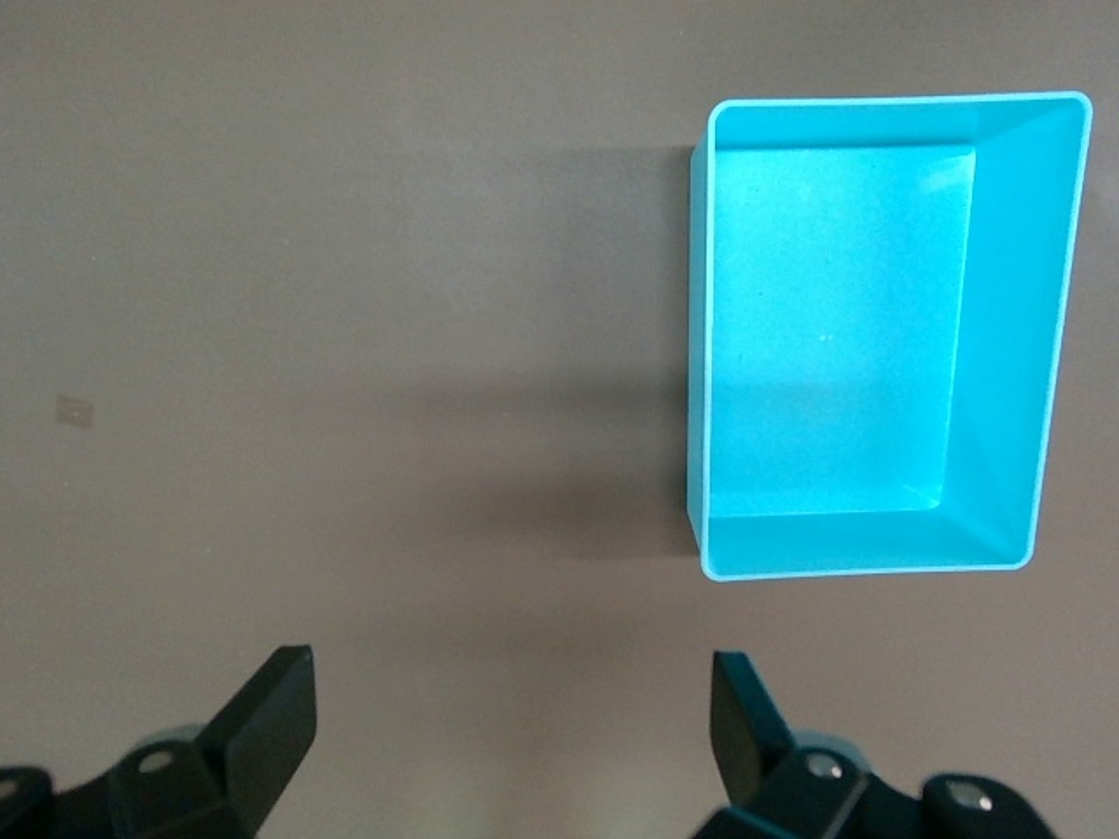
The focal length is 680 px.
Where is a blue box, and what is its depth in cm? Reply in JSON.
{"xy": [883, 240], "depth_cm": 52.7}
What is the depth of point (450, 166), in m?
0.512
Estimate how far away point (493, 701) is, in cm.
61.1
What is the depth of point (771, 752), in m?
0.113
